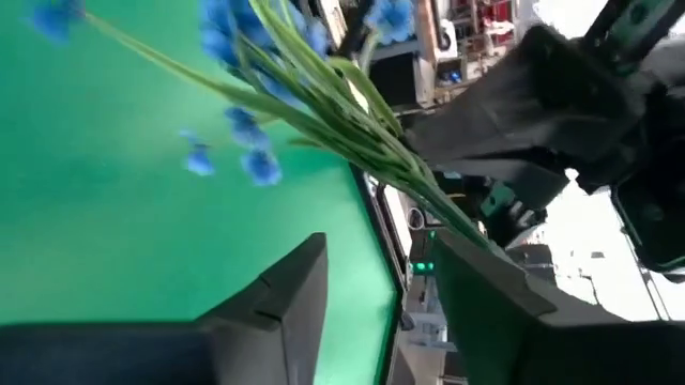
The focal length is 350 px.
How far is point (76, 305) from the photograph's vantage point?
20.8cm

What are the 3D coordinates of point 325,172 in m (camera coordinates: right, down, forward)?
(-0.023, -0.024, 0.518)

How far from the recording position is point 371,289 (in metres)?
0.650

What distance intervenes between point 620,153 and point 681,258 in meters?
0.051

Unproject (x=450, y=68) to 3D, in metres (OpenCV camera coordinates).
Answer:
(1.738, -1.917, 5.497)

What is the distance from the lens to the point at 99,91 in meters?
0.229

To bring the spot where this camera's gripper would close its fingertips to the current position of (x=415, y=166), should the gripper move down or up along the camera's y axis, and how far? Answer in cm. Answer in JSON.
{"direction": "up", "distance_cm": 2.8}

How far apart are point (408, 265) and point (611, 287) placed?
3985mm

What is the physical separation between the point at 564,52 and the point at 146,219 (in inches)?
10.71

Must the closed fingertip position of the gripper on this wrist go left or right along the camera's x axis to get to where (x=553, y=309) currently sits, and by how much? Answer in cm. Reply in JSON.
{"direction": "right", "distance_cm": 2.6}

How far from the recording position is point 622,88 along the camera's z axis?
0.128 metres

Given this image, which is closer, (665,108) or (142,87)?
(665,108)

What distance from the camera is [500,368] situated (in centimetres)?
6.7

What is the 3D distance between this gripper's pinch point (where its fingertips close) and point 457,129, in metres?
0.065

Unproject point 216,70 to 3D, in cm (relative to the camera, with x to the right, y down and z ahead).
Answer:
(-11.9, -11.4, 32.8)

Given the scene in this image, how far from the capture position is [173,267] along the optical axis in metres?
0.271

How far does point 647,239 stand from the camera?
5.96 inches

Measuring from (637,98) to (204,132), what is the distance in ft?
0.972

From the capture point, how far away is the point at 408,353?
138.30 inches

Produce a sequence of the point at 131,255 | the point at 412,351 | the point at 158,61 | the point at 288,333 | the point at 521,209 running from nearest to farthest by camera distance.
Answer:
the point at 288,333 < the point at 521,209 < the point at 131,255 < the point at 158,61 < the point at 412,351

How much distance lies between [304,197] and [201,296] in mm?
197

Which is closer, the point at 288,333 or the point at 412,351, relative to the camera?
the point at 288,333

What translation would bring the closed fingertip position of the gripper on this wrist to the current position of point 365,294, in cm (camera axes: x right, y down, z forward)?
(3.3, 17.2, 51.3)

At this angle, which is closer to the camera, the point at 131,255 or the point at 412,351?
the point at 131,255

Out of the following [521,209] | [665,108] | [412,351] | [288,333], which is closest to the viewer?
[288,333]

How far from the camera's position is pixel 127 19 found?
25.0 cm

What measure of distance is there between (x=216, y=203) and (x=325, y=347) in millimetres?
279
